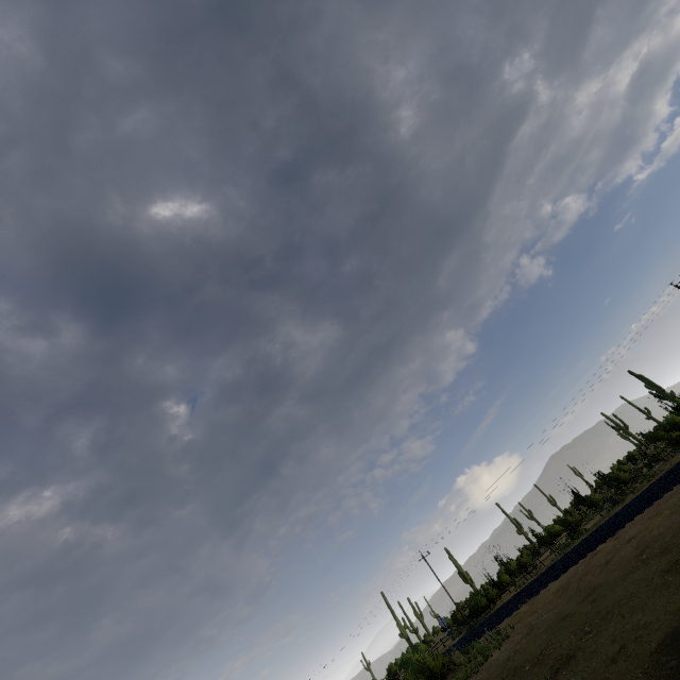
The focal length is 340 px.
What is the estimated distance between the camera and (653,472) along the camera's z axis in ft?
86.1

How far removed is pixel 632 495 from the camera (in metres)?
27.3

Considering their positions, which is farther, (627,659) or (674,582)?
(674,582)

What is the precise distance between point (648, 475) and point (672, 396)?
26.2 meters

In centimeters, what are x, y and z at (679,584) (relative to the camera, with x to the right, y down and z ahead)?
(944, 681, 945)

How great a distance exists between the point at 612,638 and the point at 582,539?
2288 centimetres

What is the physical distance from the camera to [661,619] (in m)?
8.70

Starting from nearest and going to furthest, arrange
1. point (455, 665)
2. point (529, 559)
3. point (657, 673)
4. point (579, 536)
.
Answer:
point (657, 673), point (455, 665), point (579, 536), point (529, 559)

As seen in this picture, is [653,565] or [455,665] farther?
[455,665]

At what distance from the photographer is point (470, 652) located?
21078mm

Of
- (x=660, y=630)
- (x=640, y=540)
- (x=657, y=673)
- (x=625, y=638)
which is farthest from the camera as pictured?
(x=640, y=540)

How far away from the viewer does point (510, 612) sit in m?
24.5

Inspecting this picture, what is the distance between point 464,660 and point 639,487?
19.5 metres

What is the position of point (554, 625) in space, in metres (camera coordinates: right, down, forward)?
(9.48, 12.64, 15.06)

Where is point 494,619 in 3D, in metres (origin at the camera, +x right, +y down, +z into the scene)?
(12.50, 22.63, 27.48)

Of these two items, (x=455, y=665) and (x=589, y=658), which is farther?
(x=455, y=665)

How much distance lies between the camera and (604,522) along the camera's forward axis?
27.3 m

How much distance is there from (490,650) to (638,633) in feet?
44.3

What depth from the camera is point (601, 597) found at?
13391mm

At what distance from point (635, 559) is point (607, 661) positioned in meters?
6.71

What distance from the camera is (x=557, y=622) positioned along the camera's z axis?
15047mm

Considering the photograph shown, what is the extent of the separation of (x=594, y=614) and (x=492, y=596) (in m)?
29.0

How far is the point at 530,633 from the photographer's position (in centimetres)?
1666
